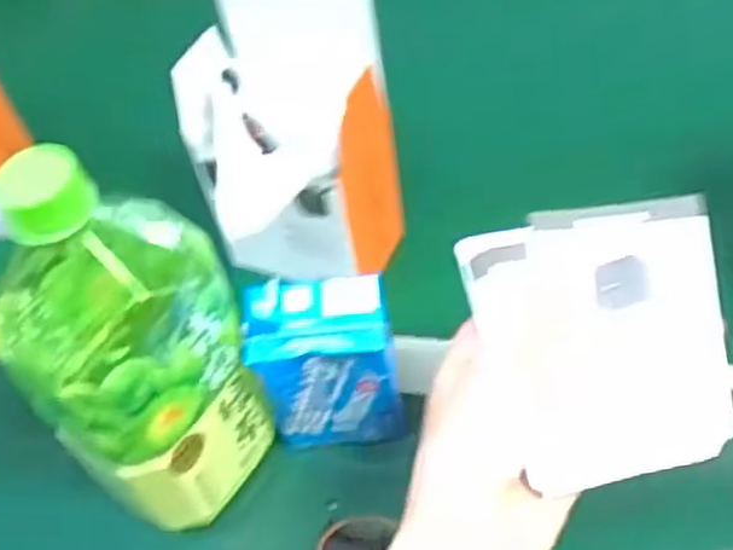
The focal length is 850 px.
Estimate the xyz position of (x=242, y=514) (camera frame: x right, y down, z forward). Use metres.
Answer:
(-0.067, 0.130, 0.455)

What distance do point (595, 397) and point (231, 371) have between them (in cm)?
16.4

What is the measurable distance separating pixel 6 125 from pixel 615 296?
40.7 centimetres

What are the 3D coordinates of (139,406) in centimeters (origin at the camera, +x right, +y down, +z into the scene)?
(-9.2, 5.4, 34.3)

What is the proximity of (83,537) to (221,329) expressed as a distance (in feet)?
0.535

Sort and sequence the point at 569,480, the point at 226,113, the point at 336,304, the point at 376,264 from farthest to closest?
the point at 376,264 > the point at 226,113 > the point at 336,304 > the point at 569,480

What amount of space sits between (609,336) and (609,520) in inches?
4.67

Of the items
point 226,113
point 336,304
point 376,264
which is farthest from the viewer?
point 376,264

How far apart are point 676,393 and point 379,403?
14.7cm

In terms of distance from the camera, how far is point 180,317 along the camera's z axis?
1.129ft

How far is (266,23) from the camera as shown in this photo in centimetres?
44.2

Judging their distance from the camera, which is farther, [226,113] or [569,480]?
[226,113]

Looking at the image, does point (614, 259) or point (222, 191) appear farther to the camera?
point (222, 191)

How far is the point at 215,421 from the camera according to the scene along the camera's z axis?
40.0cm

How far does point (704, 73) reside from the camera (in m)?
0.608

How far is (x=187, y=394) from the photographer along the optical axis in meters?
0.369

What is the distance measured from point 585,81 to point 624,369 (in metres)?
0.349

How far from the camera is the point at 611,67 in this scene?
0.627m

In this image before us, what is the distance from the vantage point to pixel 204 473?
40.8 centimetres

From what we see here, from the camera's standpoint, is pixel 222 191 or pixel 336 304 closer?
pixel 336 304

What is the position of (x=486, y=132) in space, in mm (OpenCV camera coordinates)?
(91, -108, 645)

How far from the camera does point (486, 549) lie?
31.4 centimetres

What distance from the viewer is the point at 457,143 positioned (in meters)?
0.647
